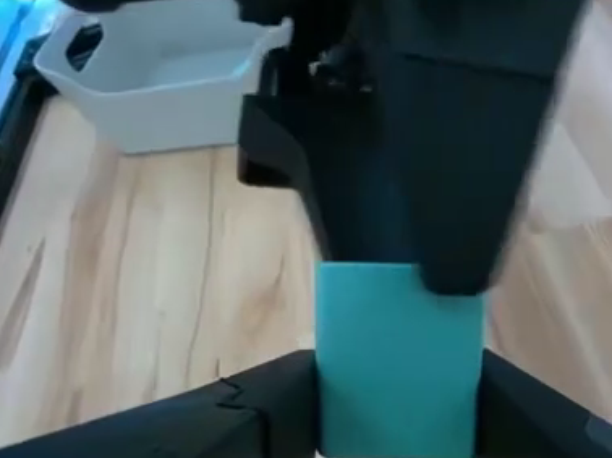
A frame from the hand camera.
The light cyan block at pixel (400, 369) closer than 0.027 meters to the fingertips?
yes
